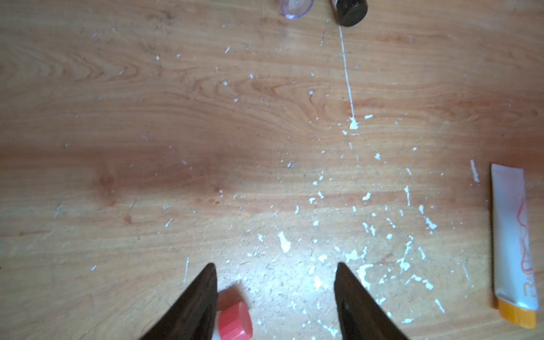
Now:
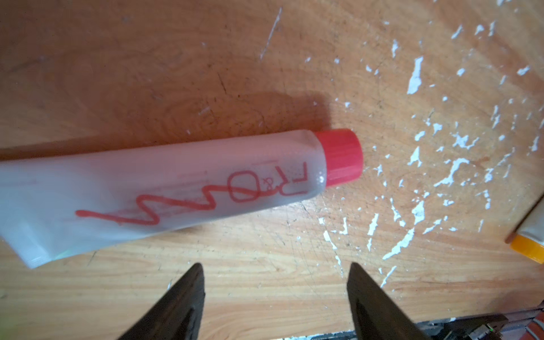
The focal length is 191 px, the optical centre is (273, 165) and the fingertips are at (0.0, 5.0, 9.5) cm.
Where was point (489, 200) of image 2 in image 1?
[426, 281]
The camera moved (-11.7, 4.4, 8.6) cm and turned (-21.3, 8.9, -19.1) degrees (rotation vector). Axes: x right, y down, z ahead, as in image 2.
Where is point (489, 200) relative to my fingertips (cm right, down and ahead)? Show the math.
In image 1: (426, 281)
Lens distortion: small
Without the rotation = (426, 281) rotated by (21.3, -8.9, 19.1) degrees = (340, 222)
Shift in x = 340 − 489 = -149 px
Pixels from centre = 340 − 273 = 67 px
Depth = (focal length × move right − pixels from centre × move ahead) ÷ shift = (191 × (-11.7) − 67 × 8.6) ÷ (-149) = (-2234.7 − 576.2) ÷ (-149) = -2810.9 ÷ (-149) = 18.9 cm
Right of the camera ≈ 21.5 cm
Down from the camera ≈ 3.3 cm
Offset = (right, down, depth) − fingertips = (21.5, 3.3, 18.9) − (0.0, 5.0, 9.5) = (21.5, -1.7, 9.4) cm
Would closing now pinch that exact spot? no
